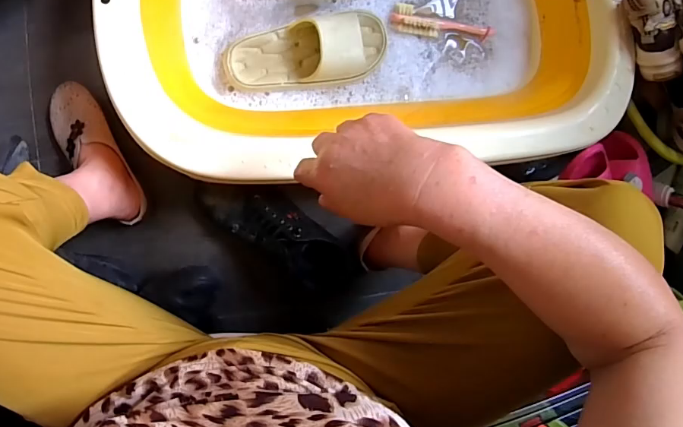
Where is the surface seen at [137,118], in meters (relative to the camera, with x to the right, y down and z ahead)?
(-0.229, -0.109, 0.485)

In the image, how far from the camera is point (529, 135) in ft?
1.881

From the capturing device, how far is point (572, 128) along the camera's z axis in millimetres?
584

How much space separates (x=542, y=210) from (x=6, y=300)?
1.302 feet

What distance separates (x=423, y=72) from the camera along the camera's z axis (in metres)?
0.715

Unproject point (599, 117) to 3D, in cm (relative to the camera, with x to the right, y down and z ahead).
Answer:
(38.3, -12.6, 59.2)

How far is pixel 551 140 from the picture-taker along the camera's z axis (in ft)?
1.904

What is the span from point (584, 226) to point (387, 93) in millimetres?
477

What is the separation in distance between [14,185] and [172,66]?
29.1cm

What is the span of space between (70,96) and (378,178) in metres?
0.550

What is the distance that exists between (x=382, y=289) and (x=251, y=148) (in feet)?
1.132

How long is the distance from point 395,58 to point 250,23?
231 millimetres

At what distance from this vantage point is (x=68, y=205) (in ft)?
1.515

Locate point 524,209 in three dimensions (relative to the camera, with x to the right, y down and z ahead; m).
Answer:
(0.118, -0.001, 0.283)

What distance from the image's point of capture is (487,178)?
0.292m

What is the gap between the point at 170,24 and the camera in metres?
0.585

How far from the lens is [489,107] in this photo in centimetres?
67.9

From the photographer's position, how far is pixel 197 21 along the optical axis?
2.099 feet
